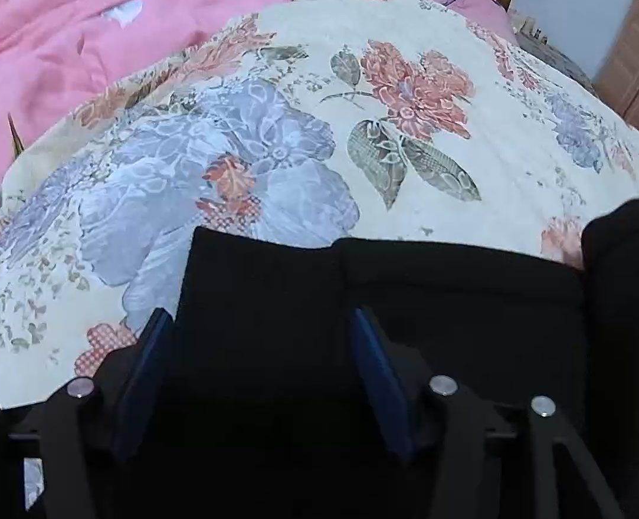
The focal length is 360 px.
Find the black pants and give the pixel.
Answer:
(383, 311)

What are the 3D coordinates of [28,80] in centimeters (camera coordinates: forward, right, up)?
(19.2, -22.7, 14.0)

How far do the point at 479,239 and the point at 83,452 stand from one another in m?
0.17

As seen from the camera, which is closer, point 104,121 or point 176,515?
point 176,515

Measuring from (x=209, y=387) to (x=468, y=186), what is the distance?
0.519 ft

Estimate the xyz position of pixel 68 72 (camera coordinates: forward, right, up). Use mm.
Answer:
(223, -209, 158)

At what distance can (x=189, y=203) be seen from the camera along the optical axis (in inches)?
5.16

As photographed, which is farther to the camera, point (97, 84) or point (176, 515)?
point (97, 84)

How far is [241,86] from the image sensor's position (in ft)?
0.57

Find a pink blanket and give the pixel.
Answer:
(29, 45)

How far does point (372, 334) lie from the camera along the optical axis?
0.325 ft

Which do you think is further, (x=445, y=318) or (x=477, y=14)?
(x=477, y=14)

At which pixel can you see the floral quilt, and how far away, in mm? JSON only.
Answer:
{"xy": [383, 74], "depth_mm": 219}

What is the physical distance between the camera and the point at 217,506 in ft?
0.27

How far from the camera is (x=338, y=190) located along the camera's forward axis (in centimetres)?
15.5

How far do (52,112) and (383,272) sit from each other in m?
0.26

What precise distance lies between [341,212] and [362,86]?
0.341ft

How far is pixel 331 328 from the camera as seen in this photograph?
124 mm

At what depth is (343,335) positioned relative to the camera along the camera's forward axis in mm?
123

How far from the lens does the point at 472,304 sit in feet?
0.49
